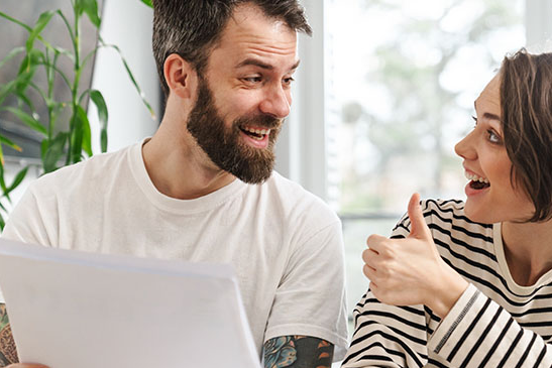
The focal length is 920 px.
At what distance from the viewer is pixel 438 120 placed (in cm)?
393

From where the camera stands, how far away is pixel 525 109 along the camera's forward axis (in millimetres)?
1404

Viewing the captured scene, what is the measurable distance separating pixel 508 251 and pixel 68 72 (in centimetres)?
169

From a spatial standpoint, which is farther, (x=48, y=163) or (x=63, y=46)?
(x=63, y=46)

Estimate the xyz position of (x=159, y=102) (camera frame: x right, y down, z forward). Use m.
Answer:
(-0.47, -0.33, 3.78)

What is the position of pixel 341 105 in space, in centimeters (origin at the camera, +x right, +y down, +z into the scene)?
(28, -34, 400)

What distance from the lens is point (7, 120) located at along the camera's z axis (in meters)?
2.48

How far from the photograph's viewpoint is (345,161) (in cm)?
398

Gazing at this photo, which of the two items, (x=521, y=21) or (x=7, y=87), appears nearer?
(x=7, y=87)

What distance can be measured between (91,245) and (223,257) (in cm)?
24

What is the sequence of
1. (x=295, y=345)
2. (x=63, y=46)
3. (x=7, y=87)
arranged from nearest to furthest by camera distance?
(x=295, y=345)
(x=7, y=87)
(x=63, y=46)

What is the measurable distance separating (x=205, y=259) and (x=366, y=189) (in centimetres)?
237

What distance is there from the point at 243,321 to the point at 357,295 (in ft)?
9.81

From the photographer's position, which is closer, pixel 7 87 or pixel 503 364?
pixel 503 364

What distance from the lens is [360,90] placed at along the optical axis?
13.1ft

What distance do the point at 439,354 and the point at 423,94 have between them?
9.21ft

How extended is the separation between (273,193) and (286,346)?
341mm

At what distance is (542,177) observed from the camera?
1387mm

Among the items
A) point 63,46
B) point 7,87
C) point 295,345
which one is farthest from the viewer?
point 63,46

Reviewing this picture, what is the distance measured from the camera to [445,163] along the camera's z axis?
3.90m

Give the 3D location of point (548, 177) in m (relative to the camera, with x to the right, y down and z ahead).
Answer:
(0.41, -0.01, 1.39)

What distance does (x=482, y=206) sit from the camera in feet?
4.72

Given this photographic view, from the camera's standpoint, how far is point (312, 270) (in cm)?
160
